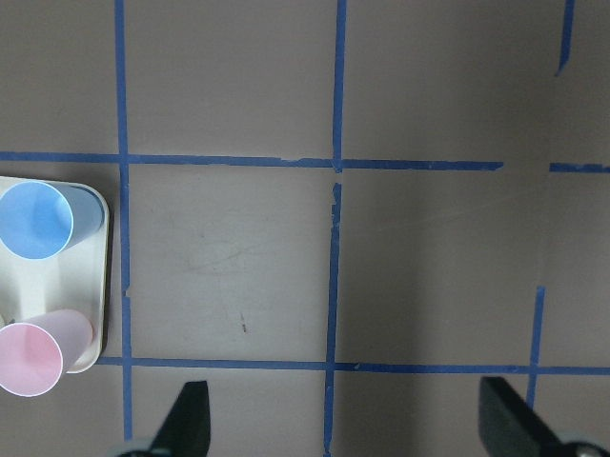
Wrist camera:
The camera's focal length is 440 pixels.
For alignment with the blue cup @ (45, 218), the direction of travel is left.
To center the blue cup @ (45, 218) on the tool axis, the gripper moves 30.1 cm left and 3.4 cm up.
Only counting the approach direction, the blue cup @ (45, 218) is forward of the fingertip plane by 32.5 cm.
